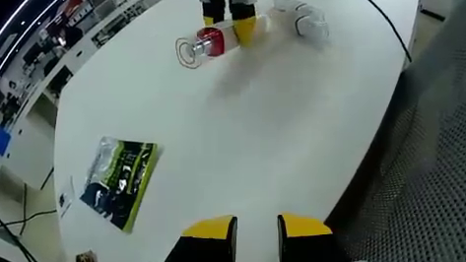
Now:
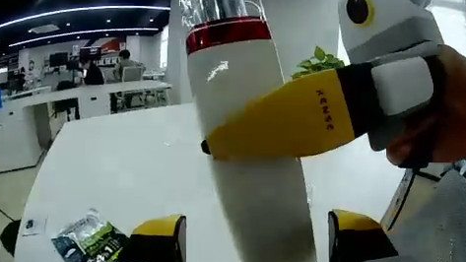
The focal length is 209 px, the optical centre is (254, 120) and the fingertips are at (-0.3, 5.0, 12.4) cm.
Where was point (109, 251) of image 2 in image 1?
[128, 170]
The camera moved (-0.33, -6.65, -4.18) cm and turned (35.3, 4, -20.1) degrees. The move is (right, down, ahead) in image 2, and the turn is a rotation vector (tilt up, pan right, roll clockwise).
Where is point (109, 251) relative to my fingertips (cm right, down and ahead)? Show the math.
In image 1: (128, 170)
Lens distortion: too large to triangulate
Depth by eye ≈ 19.8 cm
Right of the camera ≈ -20.6 cm
Down from the camera ≈ 18.6 cm
Offset = (right, down, depth) − fingertips = (-20.6, 18.6, 19.8) − (-0.3, 5.0, 12.4) = (-20.3, 13.6, 7.4) cm
Between the fingers? no
